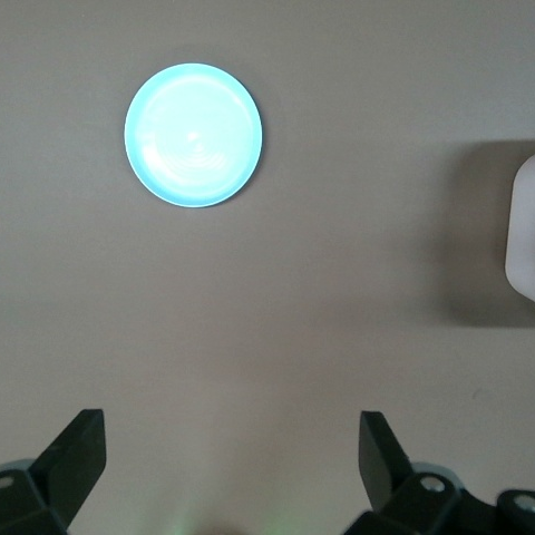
<question>Across, is the plate bigger than 30 cm?
a) No
b) Yes</question>
<answer>a</answer>
